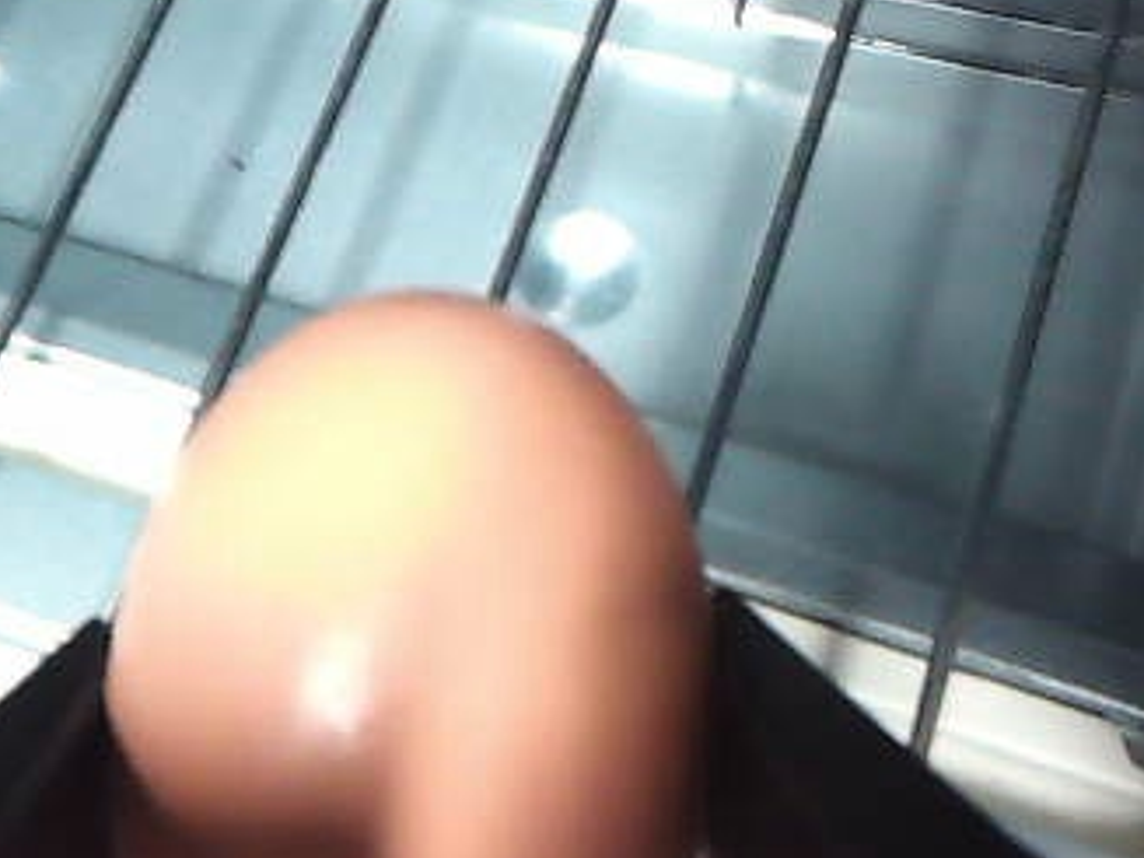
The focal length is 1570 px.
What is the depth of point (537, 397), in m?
0.103
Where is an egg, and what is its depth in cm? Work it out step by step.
Pixel: (411, 653)
Opposite edges: (110, 709), (701, 709)
Size in the image = 701 - 110 = 591 px
Physical size ~ 3.7 cm
Distance = focal length * physical size / size in the image = 1570 * 3.7 / 591 = 9.8 cm
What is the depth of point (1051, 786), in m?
0.158
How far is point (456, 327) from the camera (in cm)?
10.8
